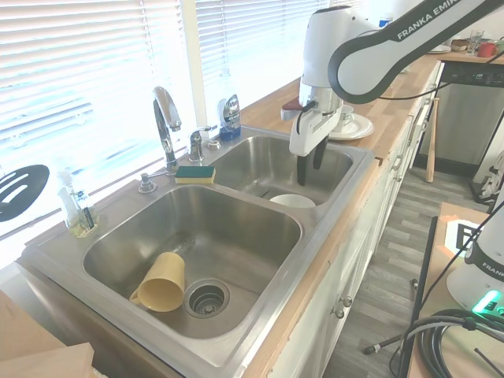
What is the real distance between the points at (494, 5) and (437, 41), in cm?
6.9
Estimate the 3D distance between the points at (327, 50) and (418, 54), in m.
0.163
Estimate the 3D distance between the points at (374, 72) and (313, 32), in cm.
15.9
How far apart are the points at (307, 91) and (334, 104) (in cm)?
5.9
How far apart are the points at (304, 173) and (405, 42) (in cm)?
32.4
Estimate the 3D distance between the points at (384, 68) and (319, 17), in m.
0.167
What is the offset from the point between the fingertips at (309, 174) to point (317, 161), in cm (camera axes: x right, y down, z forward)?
2.3, -3.2, 1.8
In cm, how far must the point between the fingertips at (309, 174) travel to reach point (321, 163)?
4.5
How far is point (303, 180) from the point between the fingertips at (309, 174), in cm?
5.0
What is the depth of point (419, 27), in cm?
42.2
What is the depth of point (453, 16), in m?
0.405
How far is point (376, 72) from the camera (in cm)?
45.9
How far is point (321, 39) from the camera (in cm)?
54.8
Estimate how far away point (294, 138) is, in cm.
60.8
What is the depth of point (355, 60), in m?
0.462
